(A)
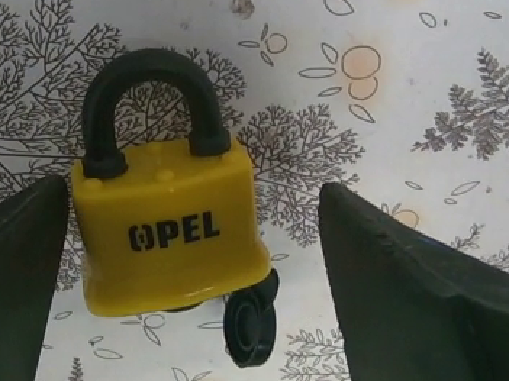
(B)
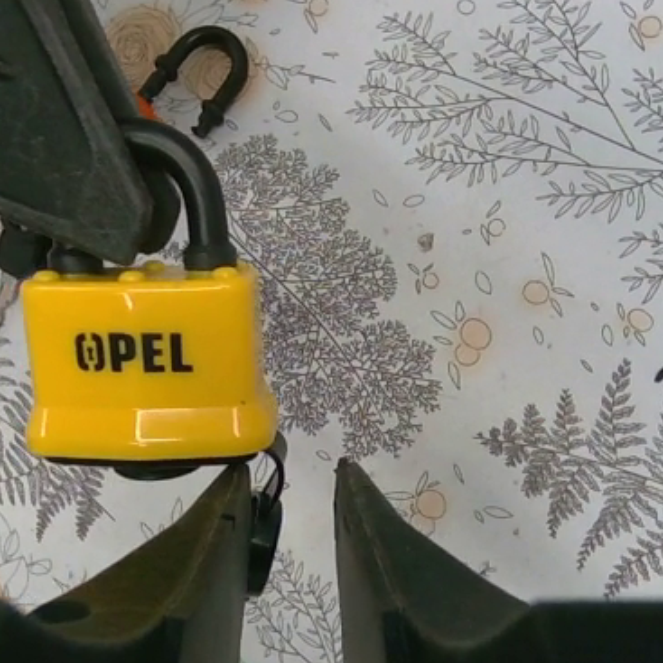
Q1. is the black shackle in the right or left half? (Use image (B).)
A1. left

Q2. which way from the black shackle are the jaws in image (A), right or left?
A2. right

